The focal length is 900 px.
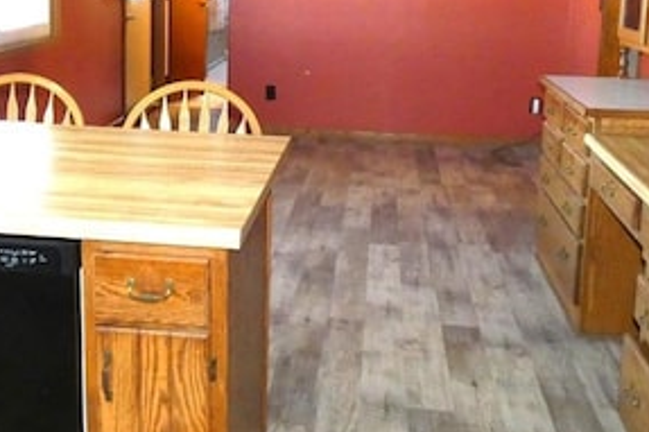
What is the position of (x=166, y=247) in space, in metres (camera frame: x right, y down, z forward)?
(-0.30, 0.06, 1.69)

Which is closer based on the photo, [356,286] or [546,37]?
[356,286]

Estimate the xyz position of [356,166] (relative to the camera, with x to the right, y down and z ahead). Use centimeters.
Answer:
(21, -34, 605)

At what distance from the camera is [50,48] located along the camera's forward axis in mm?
5377

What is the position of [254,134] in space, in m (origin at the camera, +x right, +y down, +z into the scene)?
(-0.20, -0.23, 2.56)

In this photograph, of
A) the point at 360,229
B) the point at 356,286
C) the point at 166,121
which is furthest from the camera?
the point at 360,229

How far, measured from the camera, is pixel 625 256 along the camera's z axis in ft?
11.0

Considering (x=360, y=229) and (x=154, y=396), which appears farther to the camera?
(x=360, y=229)

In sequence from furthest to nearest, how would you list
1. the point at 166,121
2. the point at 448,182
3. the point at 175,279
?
the point at 448,182, the point at 166,121, the point at 175,279

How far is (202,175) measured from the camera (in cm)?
202

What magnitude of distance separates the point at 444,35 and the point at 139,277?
17.7ft

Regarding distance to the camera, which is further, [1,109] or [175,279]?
[1,109]

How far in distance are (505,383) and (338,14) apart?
4.24m

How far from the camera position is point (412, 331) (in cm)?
344

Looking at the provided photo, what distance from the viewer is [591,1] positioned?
19.7 feet

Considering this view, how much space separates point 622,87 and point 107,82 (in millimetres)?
3948

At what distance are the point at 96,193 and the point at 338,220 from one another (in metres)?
3.01

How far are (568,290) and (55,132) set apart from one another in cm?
208

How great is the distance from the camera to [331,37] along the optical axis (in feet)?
22.3

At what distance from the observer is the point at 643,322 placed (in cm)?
256

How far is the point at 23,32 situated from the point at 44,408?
12.3ft

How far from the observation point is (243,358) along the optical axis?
2.04 meters

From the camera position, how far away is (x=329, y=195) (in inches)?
208
